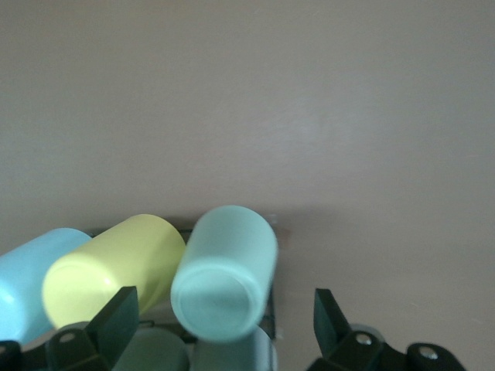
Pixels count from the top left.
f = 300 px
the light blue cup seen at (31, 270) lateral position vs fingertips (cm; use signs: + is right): -13.7
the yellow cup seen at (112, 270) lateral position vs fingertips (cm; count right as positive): -7.4
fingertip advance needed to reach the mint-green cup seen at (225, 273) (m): 0.013
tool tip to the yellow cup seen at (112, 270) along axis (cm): 2.1
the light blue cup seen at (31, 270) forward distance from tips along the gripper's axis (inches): 1.5
